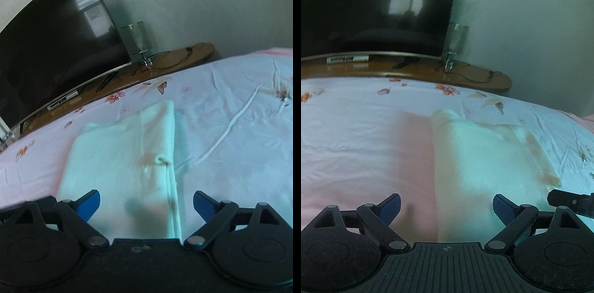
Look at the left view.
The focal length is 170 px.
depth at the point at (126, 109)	40.4cm
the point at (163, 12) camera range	82.7cm
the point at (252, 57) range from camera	40.0cm
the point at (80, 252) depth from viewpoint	4.7cm
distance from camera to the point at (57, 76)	88.6cm
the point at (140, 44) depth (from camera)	89.3cm
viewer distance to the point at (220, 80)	35.6cm
